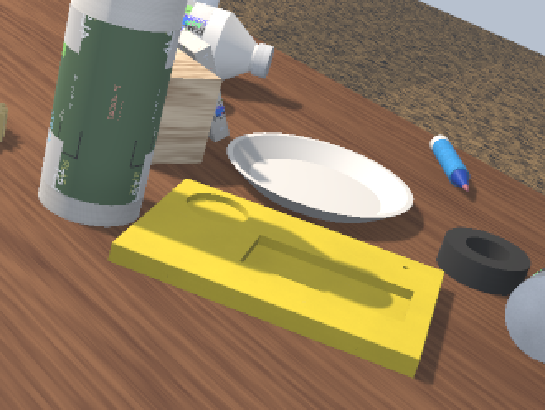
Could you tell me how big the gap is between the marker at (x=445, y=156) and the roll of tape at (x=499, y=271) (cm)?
10.7
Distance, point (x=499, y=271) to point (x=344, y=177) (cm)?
17.2
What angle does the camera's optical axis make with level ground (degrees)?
23
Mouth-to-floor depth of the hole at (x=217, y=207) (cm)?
0.5
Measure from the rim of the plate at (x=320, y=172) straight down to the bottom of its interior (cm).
1.3
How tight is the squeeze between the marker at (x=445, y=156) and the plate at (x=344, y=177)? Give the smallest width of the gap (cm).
6.9
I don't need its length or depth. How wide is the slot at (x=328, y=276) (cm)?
4.5
